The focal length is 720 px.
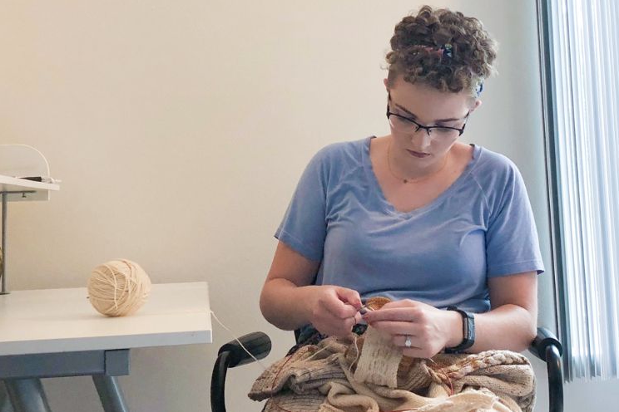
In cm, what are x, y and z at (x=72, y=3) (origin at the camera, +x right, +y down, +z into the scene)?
(-59, -51, 180)

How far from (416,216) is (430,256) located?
81mm

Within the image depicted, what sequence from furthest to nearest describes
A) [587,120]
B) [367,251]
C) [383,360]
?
[587,120], [367,251], [383,360]

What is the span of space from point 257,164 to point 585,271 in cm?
85

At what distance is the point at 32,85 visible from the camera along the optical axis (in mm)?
1793

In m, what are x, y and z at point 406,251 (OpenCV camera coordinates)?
(0.17, 0.08, 1.29)

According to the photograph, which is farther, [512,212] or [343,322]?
[512,212]

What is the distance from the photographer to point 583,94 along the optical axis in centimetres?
169

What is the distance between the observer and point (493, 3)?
1.89 meters

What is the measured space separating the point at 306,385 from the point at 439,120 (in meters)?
0.50

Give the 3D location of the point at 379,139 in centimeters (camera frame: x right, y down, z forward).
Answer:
(14, -14, 147)

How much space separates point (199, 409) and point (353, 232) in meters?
0.79

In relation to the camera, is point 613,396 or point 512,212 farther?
point 613,396

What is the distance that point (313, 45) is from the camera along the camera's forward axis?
186 cm

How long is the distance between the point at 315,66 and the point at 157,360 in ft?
2.83

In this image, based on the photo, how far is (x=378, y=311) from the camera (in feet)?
3.63

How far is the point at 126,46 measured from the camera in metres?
1.81

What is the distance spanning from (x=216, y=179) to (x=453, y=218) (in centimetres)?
73

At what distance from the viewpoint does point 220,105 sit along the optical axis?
6.02ft

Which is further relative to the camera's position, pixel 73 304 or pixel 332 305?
pixel 73 304

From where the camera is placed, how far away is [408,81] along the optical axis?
1216 mm

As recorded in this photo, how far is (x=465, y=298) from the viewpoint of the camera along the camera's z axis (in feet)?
4.32

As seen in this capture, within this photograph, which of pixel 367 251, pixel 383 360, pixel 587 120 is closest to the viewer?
pixel 383 360
